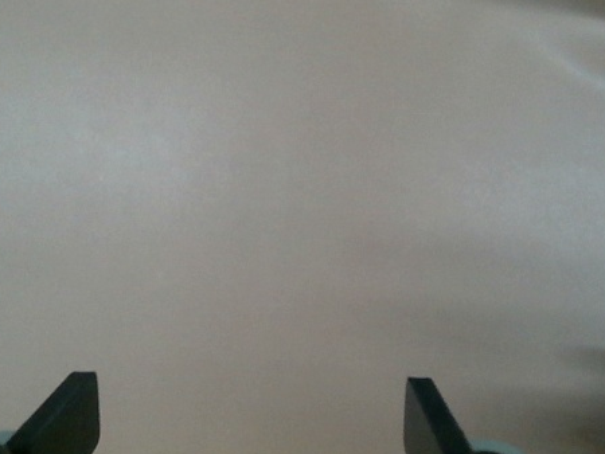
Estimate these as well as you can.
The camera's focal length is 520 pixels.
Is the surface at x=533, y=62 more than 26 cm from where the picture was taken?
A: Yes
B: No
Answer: A
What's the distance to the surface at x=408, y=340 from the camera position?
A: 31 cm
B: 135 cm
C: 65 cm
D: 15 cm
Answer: C
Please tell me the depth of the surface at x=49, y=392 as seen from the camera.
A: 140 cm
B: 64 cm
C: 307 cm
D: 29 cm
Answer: B
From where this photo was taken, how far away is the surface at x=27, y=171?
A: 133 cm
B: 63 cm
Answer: B
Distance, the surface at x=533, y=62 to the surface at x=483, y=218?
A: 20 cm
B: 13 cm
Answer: A
